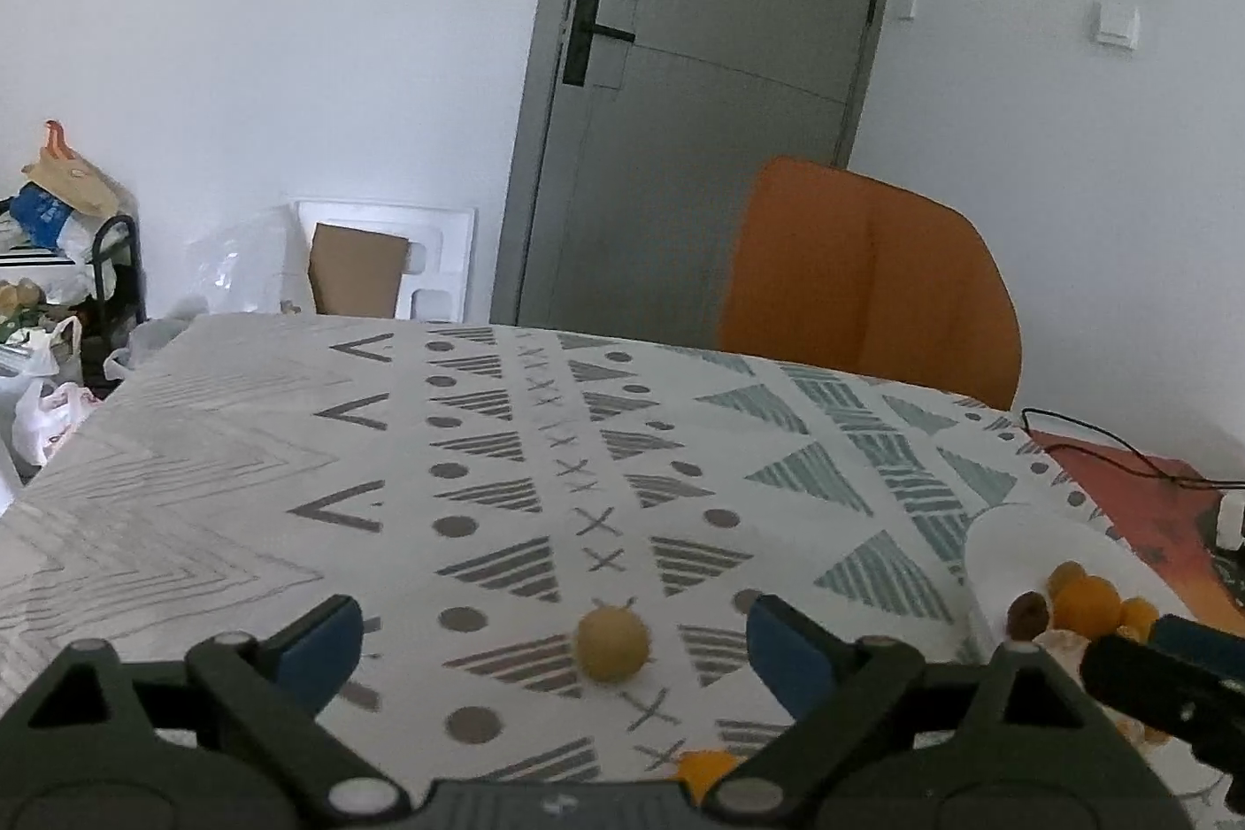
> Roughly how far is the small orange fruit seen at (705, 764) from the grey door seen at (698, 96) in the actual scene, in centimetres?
165.6cm.
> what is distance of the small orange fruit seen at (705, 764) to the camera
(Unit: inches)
7.6in.
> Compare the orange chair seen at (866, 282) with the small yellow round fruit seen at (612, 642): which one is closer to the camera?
The small yellow round fruit.
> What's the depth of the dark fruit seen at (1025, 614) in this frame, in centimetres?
26.6cm.
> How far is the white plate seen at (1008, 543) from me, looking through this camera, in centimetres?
30.5cm.
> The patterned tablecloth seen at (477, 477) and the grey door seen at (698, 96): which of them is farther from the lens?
The grey door.
